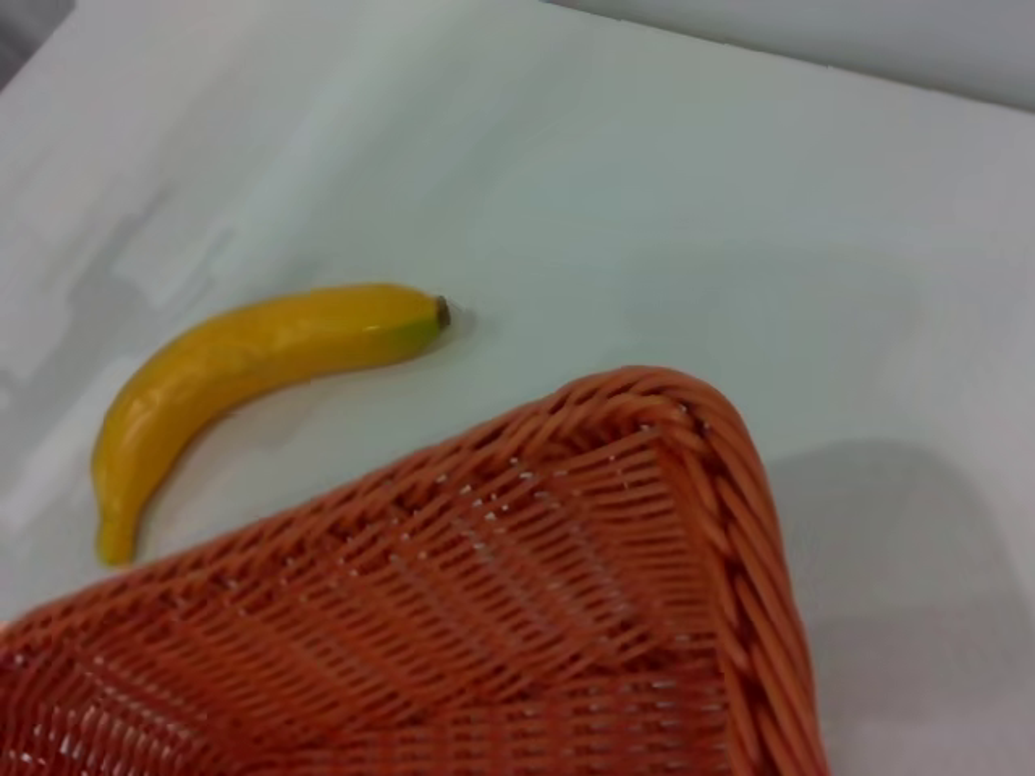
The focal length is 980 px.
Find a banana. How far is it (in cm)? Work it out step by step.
Pixel: (245, 372)
Edges: (94, 492), (385, 284)
Size in pixels = sqrt((385 - 94)^2 + (492 - 284)^2) = 358 px
True size: about 15.8 cm
Distance = focal length * true size / size in pixels = 980 * 15.8 / 358 = 43.3 cm
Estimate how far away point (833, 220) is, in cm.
37.2
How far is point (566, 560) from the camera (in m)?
0.295
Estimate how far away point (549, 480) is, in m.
0.274
